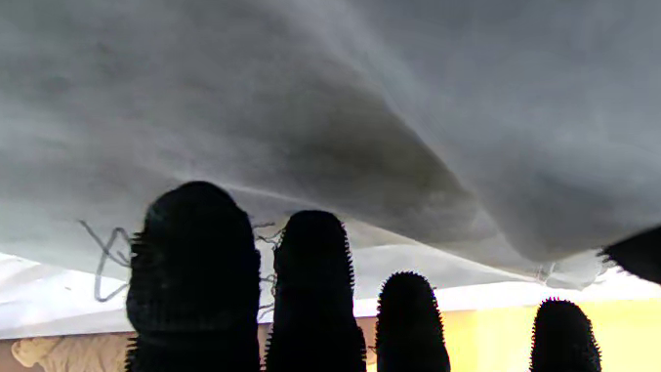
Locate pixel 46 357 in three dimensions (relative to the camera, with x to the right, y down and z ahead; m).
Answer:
(-0.242, 0.150, 0.495)

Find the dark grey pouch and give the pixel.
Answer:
(416, 40)

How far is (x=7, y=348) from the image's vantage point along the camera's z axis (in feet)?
1.67

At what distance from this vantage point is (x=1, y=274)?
10.03 inches

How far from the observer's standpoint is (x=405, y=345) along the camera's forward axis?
124mm

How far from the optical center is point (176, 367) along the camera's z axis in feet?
0.26

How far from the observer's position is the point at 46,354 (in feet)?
1.63

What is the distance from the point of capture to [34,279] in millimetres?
267

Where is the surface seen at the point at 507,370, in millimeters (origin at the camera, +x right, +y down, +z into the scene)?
(142, 148, 405)

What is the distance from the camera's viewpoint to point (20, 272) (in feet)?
0.82

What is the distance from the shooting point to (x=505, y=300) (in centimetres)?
38.1
